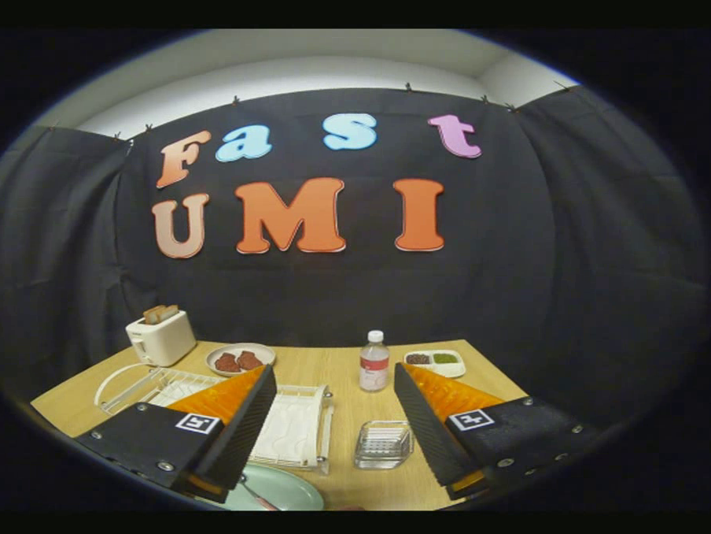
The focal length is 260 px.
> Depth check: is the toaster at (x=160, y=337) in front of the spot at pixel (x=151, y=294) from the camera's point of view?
yes
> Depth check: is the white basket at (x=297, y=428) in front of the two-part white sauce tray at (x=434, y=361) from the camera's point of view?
yes
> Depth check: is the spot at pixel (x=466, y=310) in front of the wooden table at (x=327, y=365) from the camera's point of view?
no
